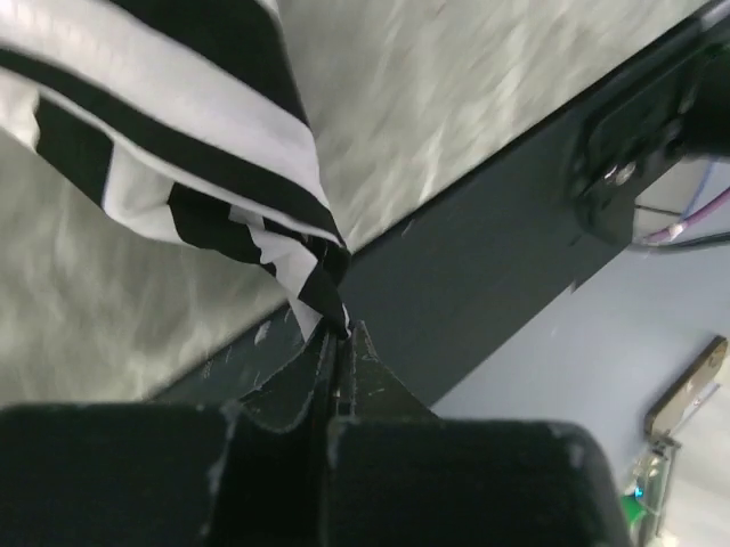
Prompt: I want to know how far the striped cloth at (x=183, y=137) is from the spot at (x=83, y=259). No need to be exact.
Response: 5 cm.

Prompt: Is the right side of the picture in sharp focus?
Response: No, the right side of the picture looks blurry.

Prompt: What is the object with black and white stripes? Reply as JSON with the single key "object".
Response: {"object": "cloth"}

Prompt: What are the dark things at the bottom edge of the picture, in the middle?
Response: the gripper's fingers

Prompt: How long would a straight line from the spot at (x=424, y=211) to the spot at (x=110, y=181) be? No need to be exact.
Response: 13 cm.

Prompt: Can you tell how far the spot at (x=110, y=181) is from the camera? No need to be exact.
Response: 12 cm.

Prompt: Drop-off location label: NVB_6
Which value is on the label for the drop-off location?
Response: The drop-off location label is NVB_6.

